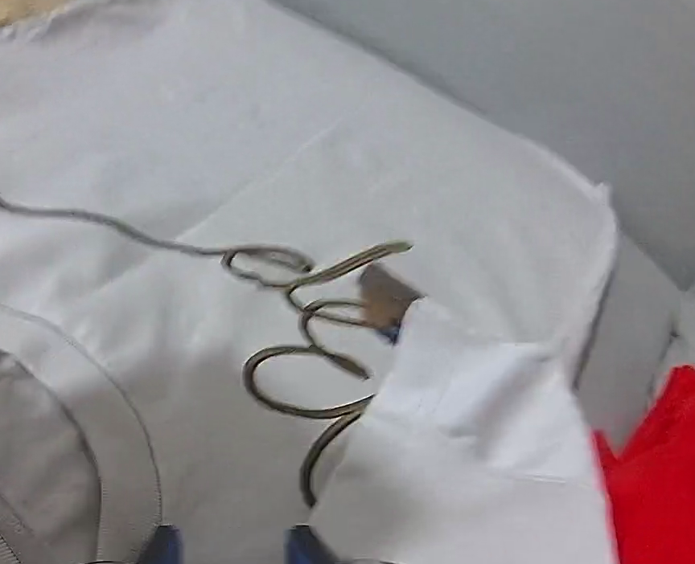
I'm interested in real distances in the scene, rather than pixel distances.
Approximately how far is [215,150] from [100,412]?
0.201 metres

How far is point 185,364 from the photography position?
0.682ft

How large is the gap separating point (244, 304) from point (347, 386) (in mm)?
54

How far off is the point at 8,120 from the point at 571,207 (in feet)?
1.353

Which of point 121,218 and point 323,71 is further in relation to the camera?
point 323,71

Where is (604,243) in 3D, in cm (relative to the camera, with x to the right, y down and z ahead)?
(20.2, -3.7, 44.3)

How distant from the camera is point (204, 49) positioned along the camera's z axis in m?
0.439

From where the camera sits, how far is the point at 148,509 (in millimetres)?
156

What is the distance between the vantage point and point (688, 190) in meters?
0.538

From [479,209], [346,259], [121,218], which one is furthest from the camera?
[479,209]

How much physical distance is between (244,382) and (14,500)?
9.6 centimetres

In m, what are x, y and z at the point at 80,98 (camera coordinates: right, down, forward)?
(-0.154, -0.117, 0.326)

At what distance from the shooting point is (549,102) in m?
0.562

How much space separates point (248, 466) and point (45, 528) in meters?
0.070

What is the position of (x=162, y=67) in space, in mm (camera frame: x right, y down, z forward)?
(-124, -157, 394)

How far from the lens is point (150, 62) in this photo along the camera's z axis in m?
0.397

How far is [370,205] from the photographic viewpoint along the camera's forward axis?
1.158 feet

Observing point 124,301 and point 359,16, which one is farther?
point 359,16

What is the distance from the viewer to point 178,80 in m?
0.388

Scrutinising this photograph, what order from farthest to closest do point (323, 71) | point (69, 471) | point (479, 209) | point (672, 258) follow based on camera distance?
1. point (672, 258)
2. point (323, 71)
3. point (479, 209)
4. point (69, 471)

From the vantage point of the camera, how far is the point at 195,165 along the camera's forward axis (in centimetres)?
31.6

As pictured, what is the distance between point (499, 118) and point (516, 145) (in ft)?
0.225
